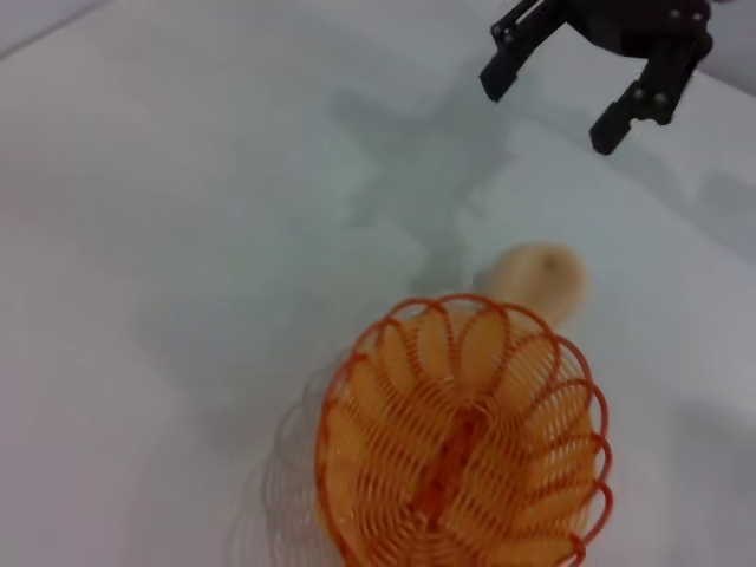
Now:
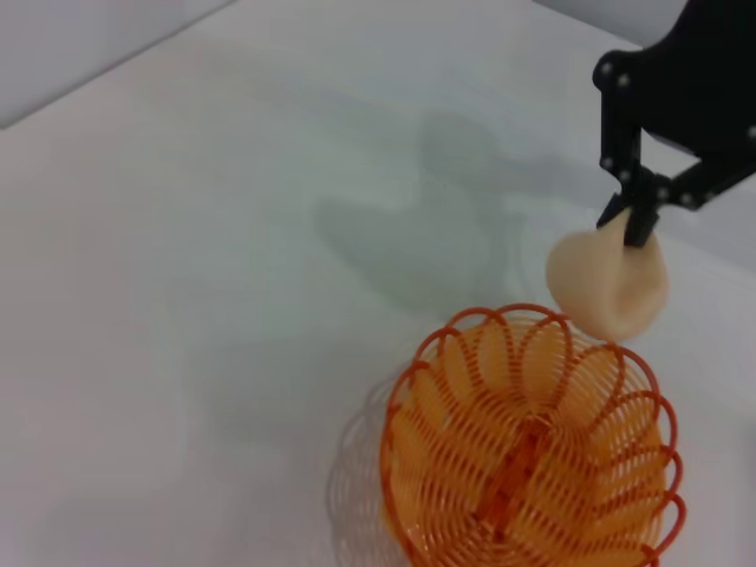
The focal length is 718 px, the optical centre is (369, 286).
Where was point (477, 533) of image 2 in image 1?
[412, 523]
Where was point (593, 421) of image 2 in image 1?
[528, 407]
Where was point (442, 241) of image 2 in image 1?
[386, 224]
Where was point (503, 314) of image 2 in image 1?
[444, 304]
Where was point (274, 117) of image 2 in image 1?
[215, 92]
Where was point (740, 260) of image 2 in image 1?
[677, 243]
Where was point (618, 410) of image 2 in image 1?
[552, 397]
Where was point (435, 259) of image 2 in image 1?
[378, 243]
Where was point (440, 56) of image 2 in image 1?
[388, 30]
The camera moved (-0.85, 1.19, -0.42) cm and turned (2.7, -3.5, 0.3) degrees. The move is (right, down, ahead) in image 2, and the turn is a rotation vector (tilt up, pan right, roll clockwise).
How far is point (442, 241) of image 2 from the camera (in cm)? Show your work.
In image 1: (386, 224)
Lens distortion: small
Without the rotation = (386, 224) rotated by (-2.7, 3.5, -0.3) degrees = (430, 258)
Shift in y = 258 − 241 = 17 px
Pixels from centre = 258 − 286 = -28 px
Depth = (focal length × move down − pixels from centre × move ahead) ÷ shift = (718 × 1.19 − (-28) × (-0.42)) ÷ 17 = (854.42 − 11.76) ÷ 17 = 842.66 ÷ 17 = 49.6 cm
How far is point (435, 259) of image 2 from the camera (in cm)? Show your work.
In image 1: (378, 243)
Lens distortion: small
Without the rotation = (378, 243) rotated by (-2.7, 3.5, -0.3) degrees = (422, 277)
Shift in y = 277 − 259 = 18 px
Pixels from centre = 277 − 286 = -9 px
Depth = (focal length × move down − pixels from centre × move ahead) ÷ shift = (718 × 1.19 − (-9) × (-0.42)) ÷ 18 = (854.42 − 3.78) ÷ 18 = 850.64 ÷ 18 = 47.3 cm
